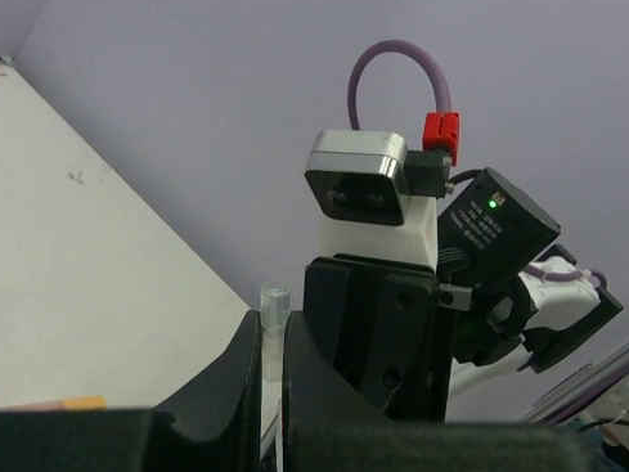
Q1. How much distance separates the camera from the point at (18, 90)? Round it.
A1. Its depth is about 79 centimeters.

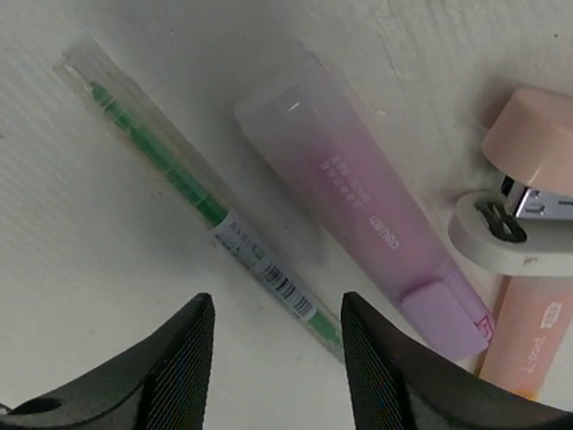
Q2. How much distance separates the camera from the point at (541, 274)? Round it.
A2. Its depth is about 13 centimeters.

